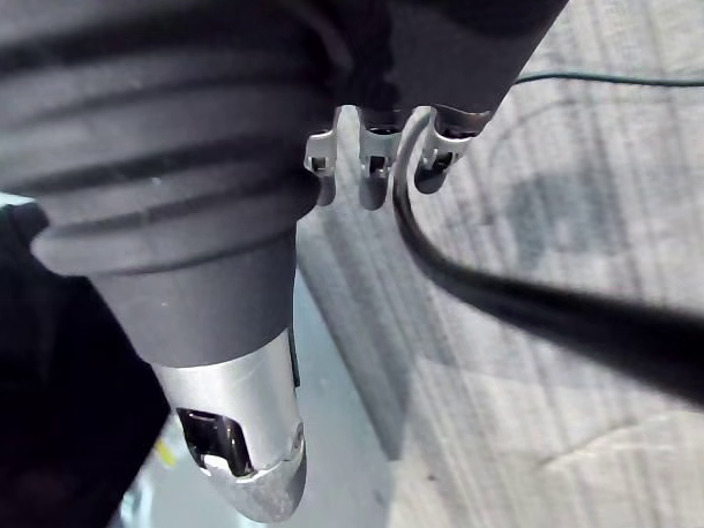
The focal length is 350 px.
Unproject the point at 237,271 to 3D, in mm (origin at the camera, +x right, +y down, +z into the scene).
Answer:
(-22, 2, 66)

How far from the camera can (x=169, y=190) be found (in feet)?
0.165

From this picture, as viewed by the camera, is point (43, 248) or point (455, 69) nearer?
point (43, 248)

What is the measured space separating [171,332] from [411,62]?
75 mm

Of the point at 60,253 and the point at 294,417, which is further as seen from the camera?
the point at 294,417

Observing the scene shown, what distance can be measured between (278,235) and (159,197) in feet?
0.075

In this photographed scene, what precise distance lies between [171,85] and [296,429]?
7.8 centimetres

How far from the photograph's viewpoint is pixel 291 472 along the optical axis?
0.088m

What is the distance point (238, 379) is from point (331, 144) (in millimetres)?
100

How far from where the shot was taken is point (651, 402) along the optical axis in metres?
0.331

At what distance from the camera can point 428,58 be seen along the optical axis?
0.077 metres

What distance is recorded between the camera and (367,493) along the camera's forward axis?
424 millimetres

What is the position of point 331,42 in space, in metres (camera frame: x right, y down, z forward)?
(-0.003, -0.038, 0.063)

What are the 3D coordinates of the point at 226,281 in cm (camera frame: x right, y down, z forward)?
(-2.4, 0.4, 6.6)

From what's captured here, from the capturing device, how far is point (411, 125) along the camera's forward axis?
32.6 centimetres

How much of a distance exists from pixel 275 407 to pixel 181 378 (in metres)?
0.021

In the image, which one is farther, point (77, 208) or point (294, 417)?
point (294, 417)

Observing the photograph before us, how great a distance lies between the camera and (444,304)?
359mm

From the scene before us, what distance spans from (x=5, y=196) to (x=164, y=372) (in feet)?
0.646

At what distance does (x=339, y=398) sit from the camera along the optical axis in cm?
42.1

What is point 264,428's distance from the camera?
76mm
